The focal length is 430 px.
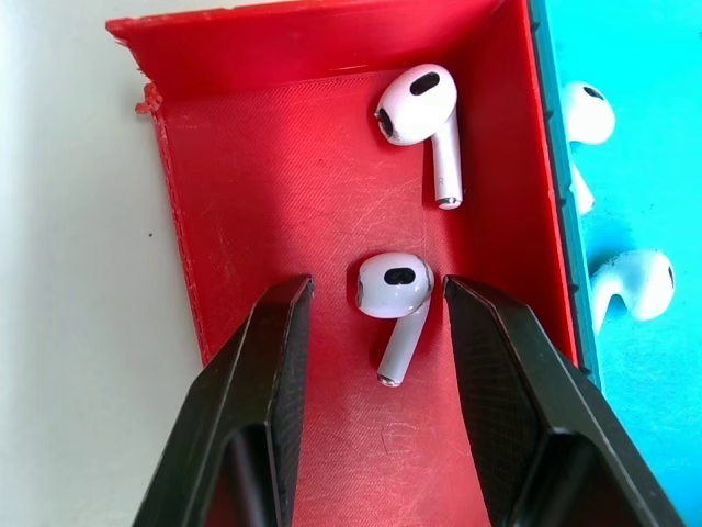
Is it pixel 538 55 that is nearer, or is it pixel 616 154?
pixel 538 55

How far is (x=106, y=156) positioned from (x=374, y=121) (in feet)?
0.21

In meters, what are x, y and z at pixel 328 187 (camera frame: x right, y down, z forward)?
(-0.004, -0.018, 0.107)

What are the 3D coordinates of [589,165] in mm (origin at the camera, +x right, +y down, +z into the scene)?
(67, -27, 119)

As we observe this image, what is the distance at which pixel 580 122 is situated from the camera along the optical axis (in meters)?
0.11

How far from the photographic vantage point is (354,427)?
10.6 cm

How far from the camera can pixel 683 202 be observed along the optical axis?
0.12 m

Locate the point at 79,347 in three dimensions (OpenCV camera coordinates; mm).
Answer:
(-64, 21, 103)

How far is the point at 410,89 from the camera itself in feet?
0.32

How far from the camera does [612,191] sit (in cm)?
12.0

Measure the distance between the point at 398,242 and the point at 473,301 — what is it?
3.3cm

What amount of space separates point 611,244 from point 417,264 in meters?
0.06

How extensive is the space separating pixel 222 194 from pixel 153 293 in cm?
2.9

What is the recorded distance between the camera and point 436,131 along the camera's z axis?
0.342ft

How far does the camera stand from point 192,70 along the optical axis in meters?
0.09

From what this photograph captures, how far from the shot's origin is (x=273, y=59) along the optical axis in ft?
0.30

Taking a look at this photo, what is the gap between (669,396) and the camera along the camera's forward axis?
4.78 inches

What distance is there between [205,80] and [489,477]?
9.7 cm

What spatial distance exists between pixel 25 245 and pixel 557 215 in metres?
0.12
